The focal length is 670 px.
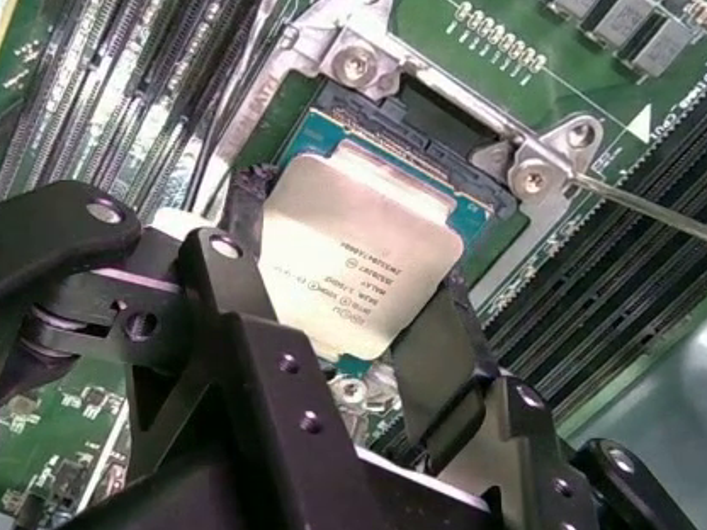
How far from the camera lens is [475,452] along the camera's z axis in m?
0.115

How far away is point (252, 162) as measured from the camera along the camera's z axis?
14.8cm

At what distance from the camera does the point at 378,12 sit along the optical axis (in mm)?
134

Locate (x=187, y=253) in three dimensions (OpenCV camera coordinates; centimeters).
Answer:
(-2.7, -0.2, 11.0)

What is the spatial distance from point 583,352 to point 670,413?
0.086 feet

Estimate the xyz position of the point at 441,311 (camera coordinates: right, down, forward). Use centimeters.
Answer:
(1.9, 1.0, 14.8)

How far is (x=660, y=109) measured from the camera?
15.1 cm

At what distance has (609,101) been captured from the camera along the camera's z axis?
149mm

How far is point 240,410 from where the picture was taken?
78mm

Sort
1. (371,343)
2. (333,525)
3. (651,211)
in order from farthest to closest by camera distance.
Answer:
(371,343) > (651,211) > (333,525)

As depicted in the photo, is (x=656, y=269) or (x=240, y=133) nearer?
(x=240, y=133)

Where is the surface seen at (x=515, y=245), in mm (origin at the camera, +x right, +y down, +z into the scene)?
(38, -4, 163)

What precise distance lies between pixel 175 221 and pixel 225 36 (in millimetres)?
40

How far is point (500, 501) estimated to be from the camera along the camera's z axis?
0.097 m

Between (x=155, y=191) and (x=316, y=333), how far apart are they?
4.9 cm

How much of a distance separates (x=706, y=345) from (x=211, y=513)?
0.505ft

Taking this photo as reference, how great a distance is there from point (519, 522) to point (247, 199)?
78mm

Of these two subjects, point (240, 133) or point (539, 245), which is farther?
point (539, 245)

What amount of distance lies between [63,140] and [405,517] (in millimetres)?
107

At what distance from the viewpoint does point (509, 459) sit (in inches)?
4.02

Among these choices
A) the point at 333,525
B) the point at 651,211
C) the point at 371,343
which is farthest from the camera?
the point at 371,343

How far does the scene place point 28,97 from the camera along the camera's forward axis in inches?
5.28

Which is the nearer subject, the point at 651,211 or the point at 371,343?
the point at 651,211
